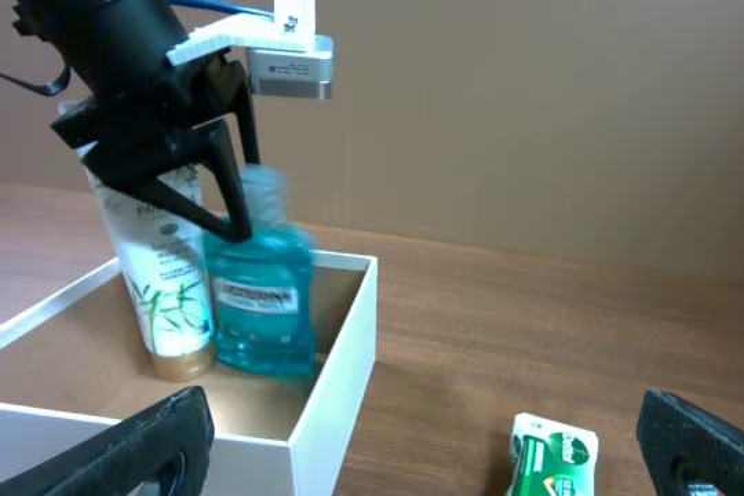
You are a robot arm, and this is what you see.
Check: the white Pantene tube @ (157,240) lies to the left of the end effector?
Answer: Yes
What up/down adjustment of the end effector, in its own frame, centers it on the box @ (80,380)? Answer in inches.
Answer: Down 5.4 inches
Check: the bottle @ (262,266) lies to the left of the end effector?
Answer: Yes
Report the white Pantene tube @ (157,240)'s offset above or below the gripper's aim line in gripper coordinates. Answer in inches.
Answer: Down 2.0 inches
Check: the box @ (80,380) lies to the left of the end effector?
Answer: Yes
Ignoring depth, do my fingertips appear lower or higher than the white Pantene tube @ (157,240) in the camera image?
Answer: Lower
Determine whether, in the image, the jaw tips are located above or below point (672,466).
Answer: Above
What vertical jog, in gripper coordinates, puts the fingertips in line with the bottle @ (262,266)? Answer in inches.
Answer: Down 2.8 inches
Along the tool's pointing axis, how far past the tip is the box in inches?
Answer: 6.4 inches
